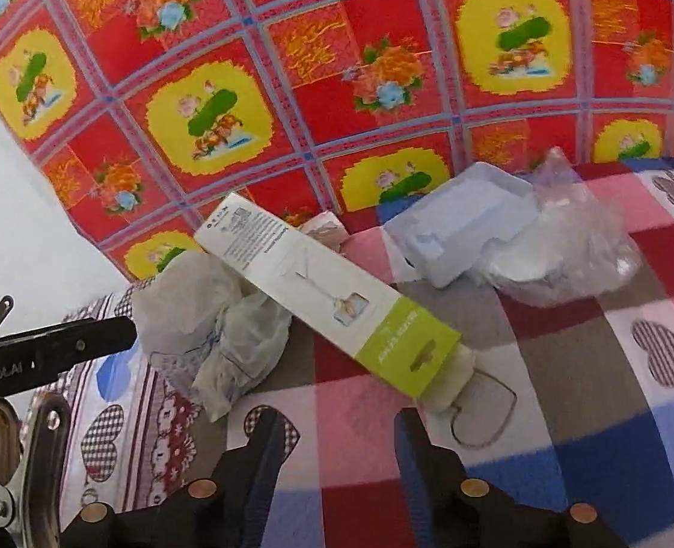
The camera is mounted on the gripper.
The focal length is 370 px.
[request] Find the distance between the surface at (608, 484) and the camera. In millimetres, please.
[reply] Around 143 mm.
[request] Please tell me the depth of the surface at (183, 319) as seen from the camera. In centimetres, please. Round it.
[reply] Around 30 cm.
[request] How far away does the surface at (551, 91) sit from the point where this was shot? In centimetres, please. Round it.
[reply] Around 29 cm.
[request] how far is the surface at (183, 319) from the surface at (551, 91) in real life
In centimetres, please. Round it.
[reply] Around 40 cm.
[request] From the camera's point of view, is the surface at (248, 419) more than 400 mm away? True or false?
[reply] False.
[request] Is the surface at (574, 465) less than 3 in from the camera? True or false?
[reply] False.
